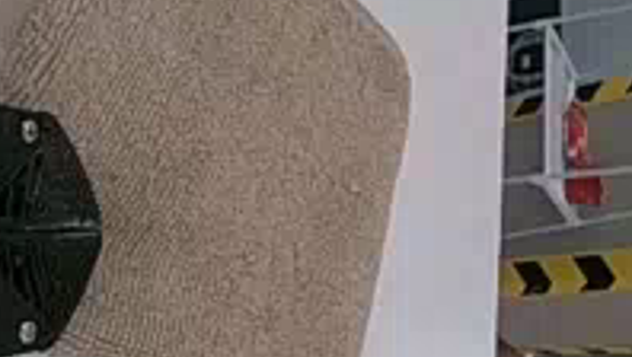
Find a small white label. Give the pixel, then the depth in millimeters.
I can't spot any small white label.

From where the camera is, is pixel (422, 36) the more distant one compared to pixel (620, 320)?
no

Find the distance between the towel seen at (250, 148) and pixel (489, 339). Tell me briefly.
Roughly 305 mm in a straight line.

